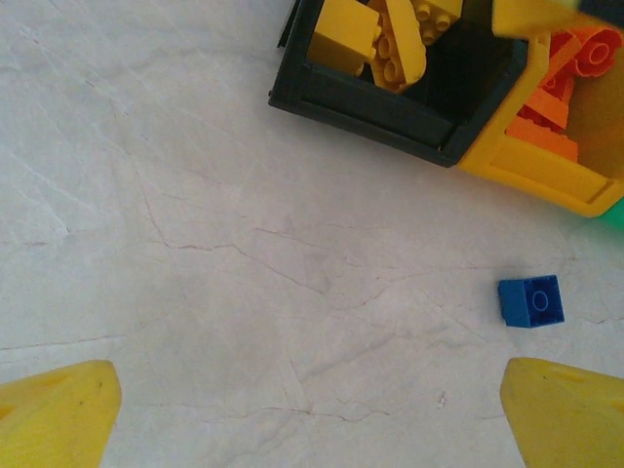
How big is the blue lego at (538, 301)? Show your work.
Physical span ≈ 3.8 cm
Edge pixels: (502, 305), (561, 299)
Span in pixels = √((561 − 502)² + (305 − 299)²) = 59 px
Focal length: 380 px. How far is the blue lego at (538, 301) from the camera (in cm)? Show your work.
Distance from the camera = focal length × physical span / span in pixels = 380 × 3.8 / 59 = 24.5 cm
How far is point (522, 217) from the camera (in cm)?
28.5
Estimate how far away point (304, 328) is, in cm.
22.2
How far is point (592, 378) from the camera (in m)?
0.08
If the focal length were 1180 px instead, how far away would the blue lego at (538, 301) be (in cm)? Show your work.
Distance from the camera = focal length × physical span / span in pixels = 1180 × 3.8 / 59 = 76.0 cm
